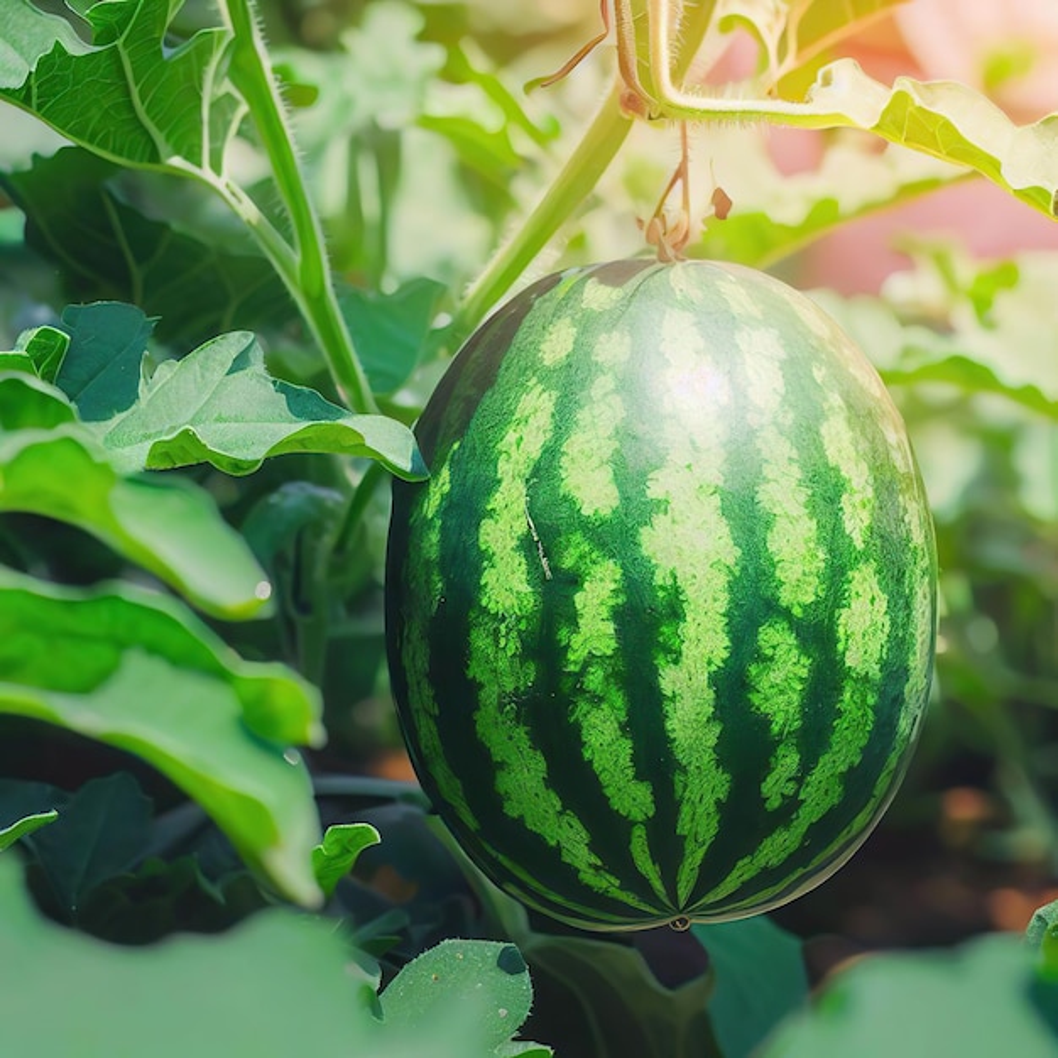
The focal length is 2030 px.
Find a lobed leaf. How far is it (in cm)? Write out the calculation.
Position in the image: (242, 416)
Endpoints: (100, 426), (411, 433)
Size in the image = √((411 - 100)² + (433 - 426)²) = 311 px
Physical size ≈ 11.8 cm
Distance = focal length × physical size / size in the image = 2030 × 11.8 / 311 = 77.0 cm
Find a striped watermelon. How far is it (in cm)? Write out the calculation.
Position in the image: (661, 595)
Endpoints: (651, 925), (666, 266)
Size in the image = √((666 - 651)² + (925 - 266)²) = 659 px
Physical size ≈ 27.0 cm
Distance = focal length × physical size / size in the image = 2030 × 27.0 / 659 = 83.2 cm
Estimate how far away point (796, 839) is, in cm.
85.1
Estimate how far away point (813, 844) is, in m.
0.860
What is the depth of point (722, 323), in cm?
85.2
